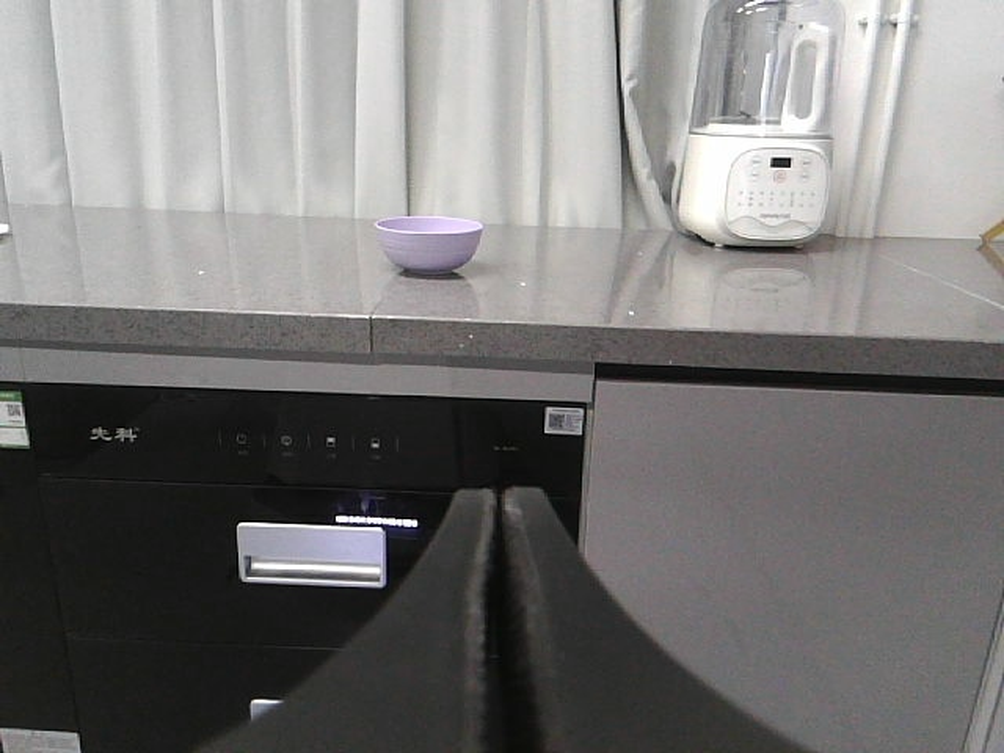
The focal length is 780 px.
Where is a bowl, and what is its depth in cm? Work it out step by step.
Pixel: (419, 243)
Edges: (381, 245), (477, 245)
Span in the image = 477 − 381 = 96 px
Physical span ≈ 11.5 cm
Depth = focal length × physical span ÷ span in the image = 780 × 11.5 ÷ 96 = 93.4 cm
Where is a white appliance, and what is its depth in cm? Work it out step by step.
Pixel: (755, 189)
Edges: (692, 115), (830, 126)
Span in the image = √((830 − 692)² + (126 − 115)²) = 138 px
Physical span ≈ 21.8 cm
Depth = focal length × physical span ÷ span in the image = 780 × 21.8 ÷ 138 = 123.2 cm
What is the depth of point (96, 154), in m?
1.38
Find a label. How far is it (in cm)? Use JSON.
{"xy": [567, 422], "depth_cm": 81.6}
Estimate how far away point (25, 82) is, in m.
1.34
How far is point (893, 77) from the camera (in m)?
1.27
